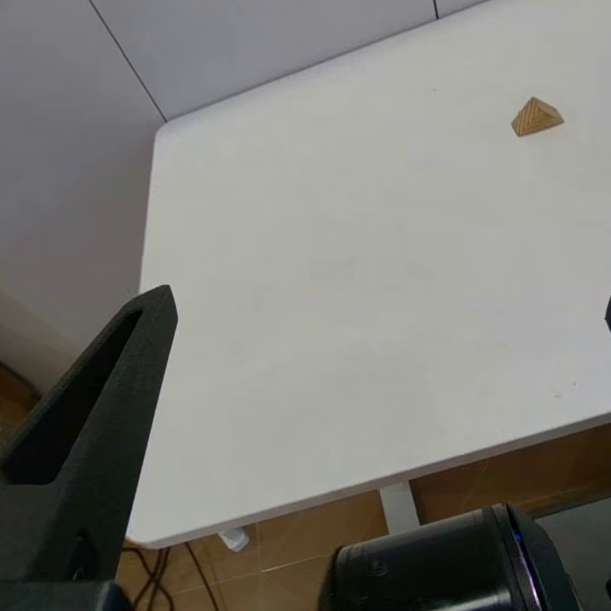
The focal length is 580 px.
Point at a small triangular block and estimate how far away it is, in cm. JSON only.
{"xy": [537, 116], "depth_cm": 56.8}
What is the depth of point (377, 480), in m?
0.416
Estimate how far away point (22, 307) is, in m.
1.139
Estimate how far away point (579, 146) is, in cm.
54.7
